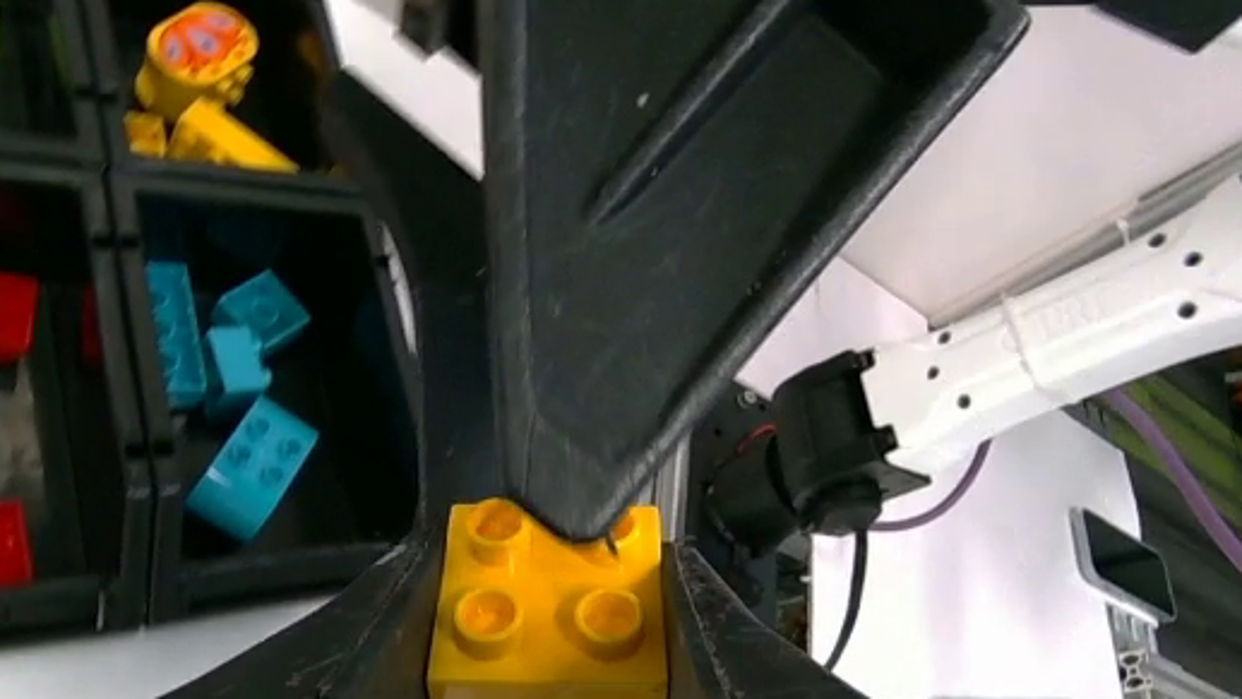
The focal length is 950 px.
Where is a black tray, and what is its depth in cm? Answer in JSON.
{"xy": [347, 508], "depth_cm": 46.3}
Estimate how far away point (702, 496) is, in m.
0.602
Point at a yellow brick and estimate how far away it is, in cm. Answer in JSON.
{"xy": [551, 628], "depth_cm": 12.4}
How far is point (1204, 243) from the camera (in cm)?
39.4
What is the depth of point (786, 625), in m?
0.622
